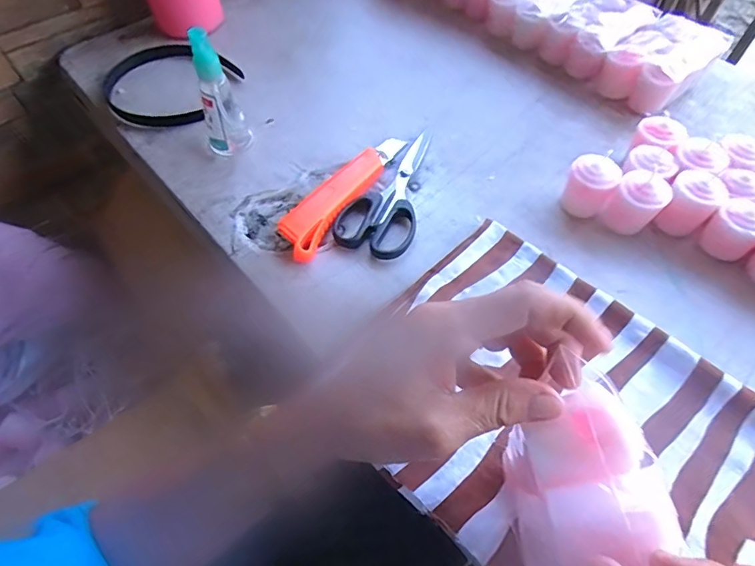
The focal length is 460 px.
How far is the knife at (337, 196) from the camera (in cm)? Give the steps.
Opposite edges: (392, 138), (293, 259)
True size across the view ~ 13.1 cm
Apparent size = sqrt((392 - 293)**2 + (259 - 138)**2) = 156 px
Distance = focal length * true size / apparent size = 460 * 13.1 / 156 = 38.6 cm
